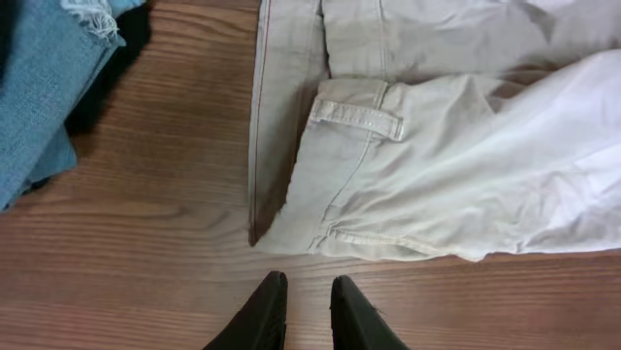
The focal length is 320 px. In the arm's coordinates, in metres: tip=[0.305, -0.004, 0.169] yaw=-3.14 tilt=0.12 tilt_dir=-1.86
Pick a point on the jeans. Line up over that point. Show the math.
Jeans: pixel (39, 87)
Spot straight below the gripper: (303, 154)
Gap right in the image ≈ -0.144 m
Gap up in the image ≈ 0.050 m
Image right, in the arm's axes = (cos(yaw), sin(yaw)) = (cos(-3.14), sin(-3.14)) = (-1.000, -0.002)
Image up, in the arm's axes = (-sin(yaw), cos(yaw)) = (0.002, -1.000)
Move = gap right · image right + gap up · image up = -0.144 · (-1.000, -0.002) + 0.050 · (0.002, -1.000) = (0.144, -0.050) m
Goal = tip + move = (0.305, -0.004) + (0.144, -0.050) = (0.449, -0.054) m
Distance to move = √(0.144² + (-0.050)²) = 0.152 m
Lined up to begin with (within 0.02 m)? 0.152 ≥ 0.02, so no
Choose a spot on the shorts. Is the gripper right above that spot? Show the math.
Shorts: pixel (436, 185)
Spot straight below the gripper: (303, 154)
Gap right in the image ≈ 0.105 m
Gap up in the image ≈ -0.025 m
Image right, in the arm's axes = (cos(yaw), sin(yaw)) = (cos(-3.14), sin(-3.14)) = (-1.000, -0.002)
Image up, in the arm's axes = (-sin(yaw), cos(yaw)) = (0.002, -1.000)
Move = gap right · image right + gap up · image up = 0.105 · (-1.000, -0.002) + (-0.025) · (0.002, -1.000) = (-0.105, 0.025) m
Goal = tip + move = (0.305, -0.004) + (-0.105, 0.025) = (0.200, 0.021) m
Distance to move = √((-0.105)² + 0.025²) = 0.108 m
Lined up (within 0.02 m)? 0.108 ≥ 0.02, so no
